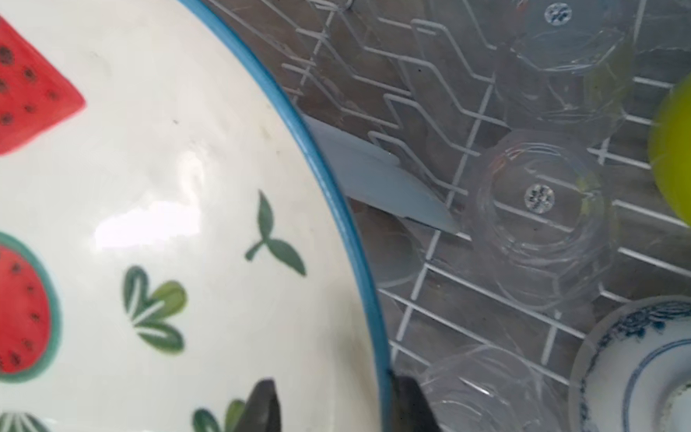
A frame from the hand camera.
**How far into the scene is the spot at pixel (129, 215), counting from the camera?**
approx. 12.7 centimetres

**How far into the scene is the spot at pixel (264, 149), counting from the camera?**
approx. 10.7 centimetres

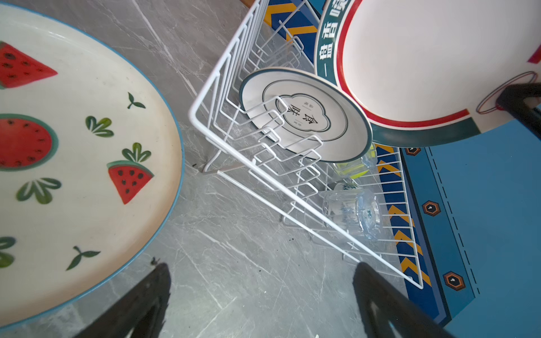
**How far into the scene is the spot at pixel (237, 128), counting from the camera?**
approx. 30.0 centimetres

**How far into the scene is the spot at pixel (284, 260), counting from the camera?**
approx. 29.4 centimetres

